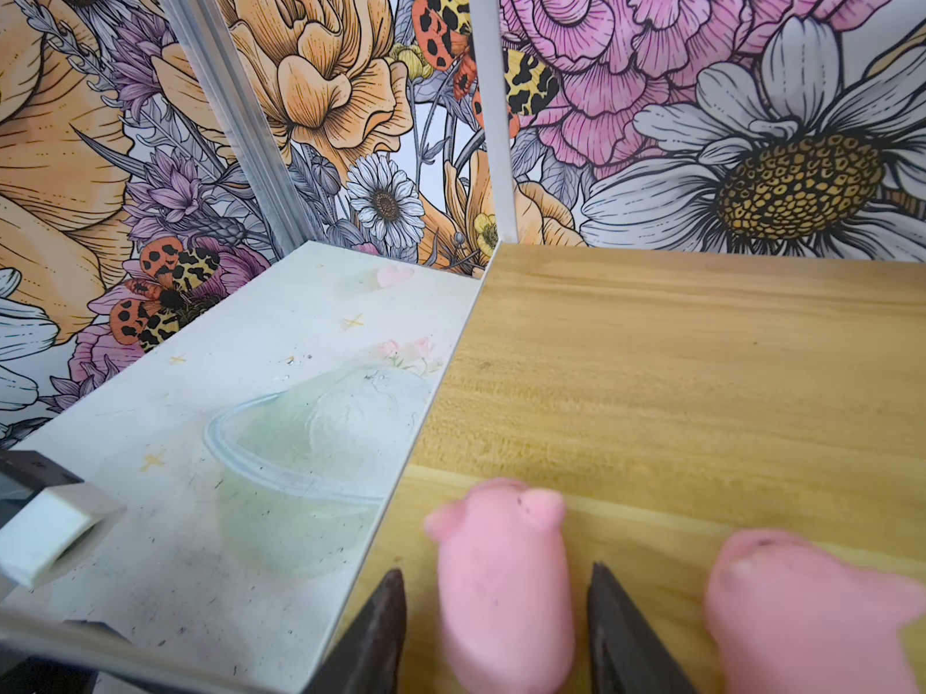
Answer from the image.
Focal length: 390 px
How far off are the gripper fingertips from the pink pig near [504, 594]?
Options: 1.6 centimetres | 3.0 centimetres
1.6 centimetres
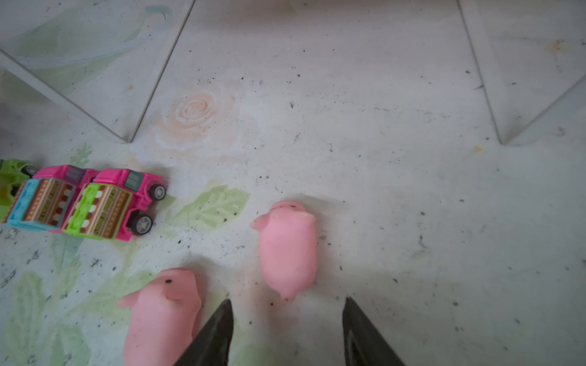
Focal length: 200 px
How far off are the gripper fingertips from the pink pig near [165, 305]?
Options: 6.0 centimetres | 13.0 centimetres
6.0 centimetres
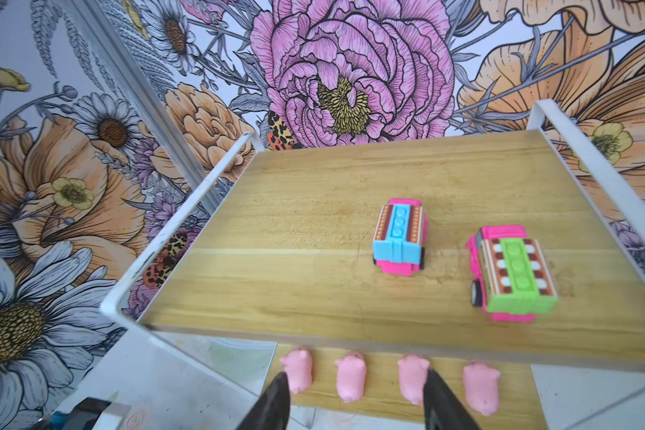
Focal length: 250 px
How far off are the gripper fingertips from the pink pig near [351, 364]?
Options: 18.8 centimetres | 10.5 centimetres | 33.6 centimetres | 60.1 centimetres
18.8 centimetres
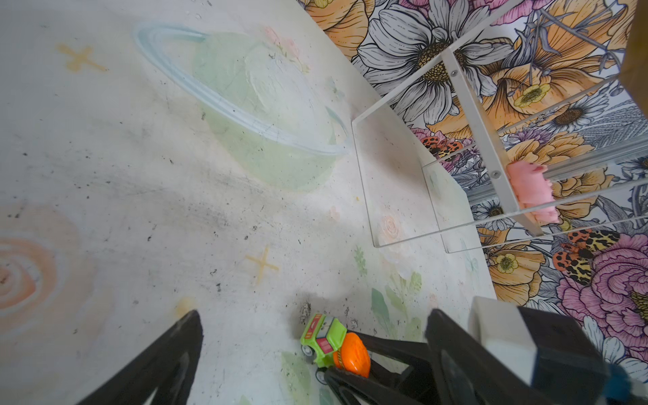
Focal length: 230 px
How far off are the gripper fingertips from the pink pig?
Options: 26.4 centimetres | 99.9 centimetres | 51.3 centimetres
26.4 centimetres
